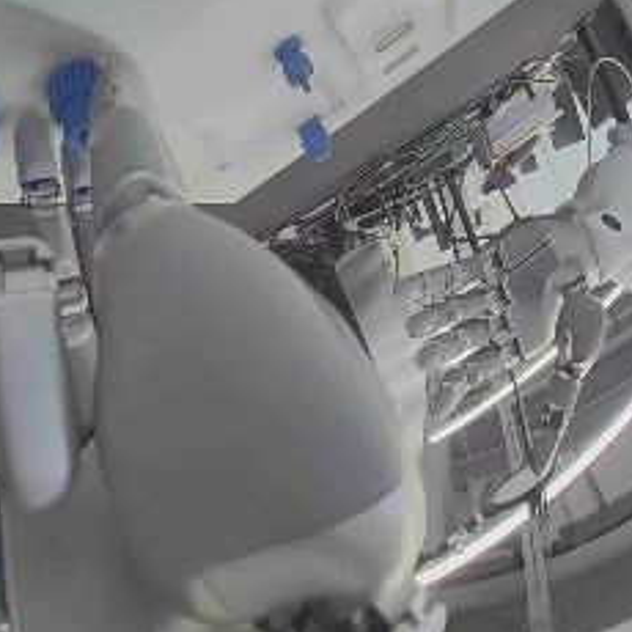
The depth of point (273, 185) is 14.6 inches.
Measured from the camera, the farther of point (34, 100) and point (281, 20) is point (281, 20).
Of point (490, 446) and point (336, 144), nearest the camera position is point (336, 144).
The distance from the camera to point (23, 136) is 3.6 inches.
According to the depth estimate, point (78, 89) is 3.5 inches from the camera.
